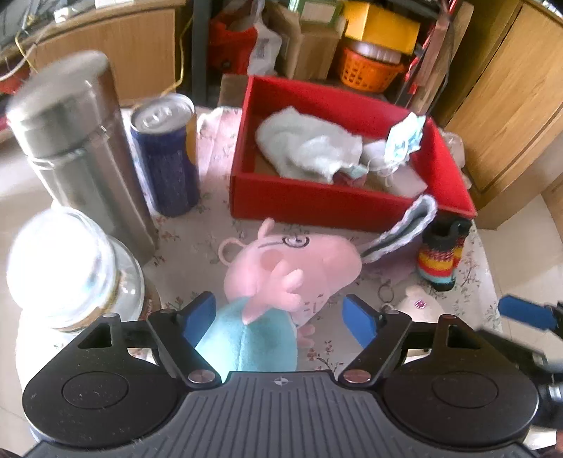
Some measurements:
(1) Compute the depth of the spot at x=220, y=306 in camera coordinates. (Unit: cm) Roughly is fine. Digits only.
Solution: 22
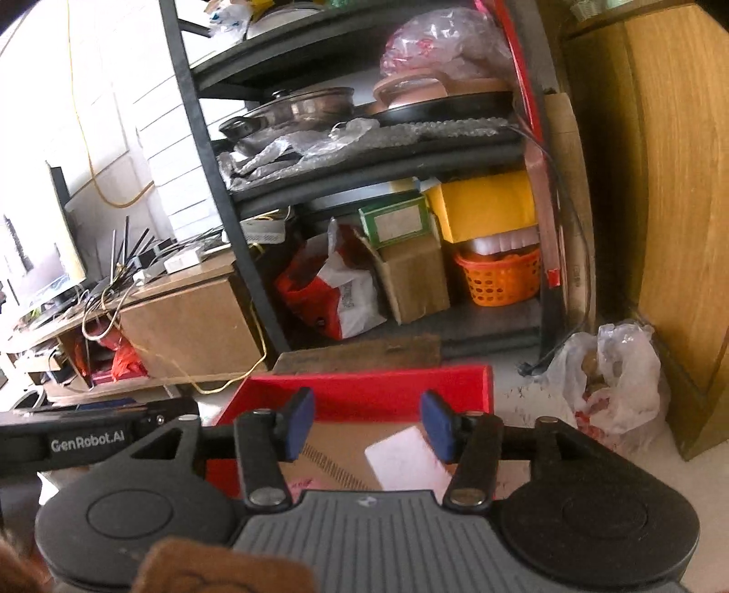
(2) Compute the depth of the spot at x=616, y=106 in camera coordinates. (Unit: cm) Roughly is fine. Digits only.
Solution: 45
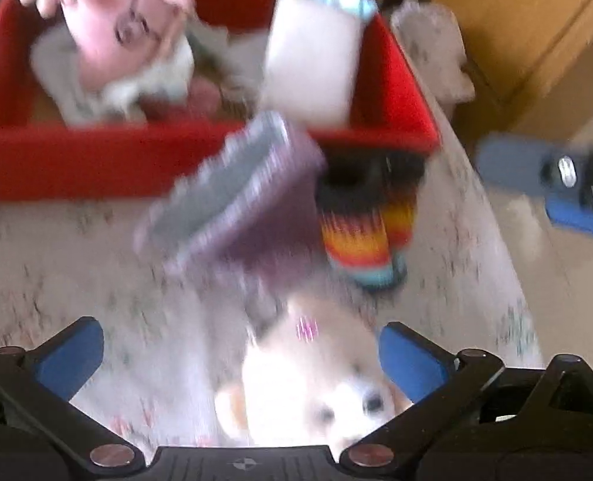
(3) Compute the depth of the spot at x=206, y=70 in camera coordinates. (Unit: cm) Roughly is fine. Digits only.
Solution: 29
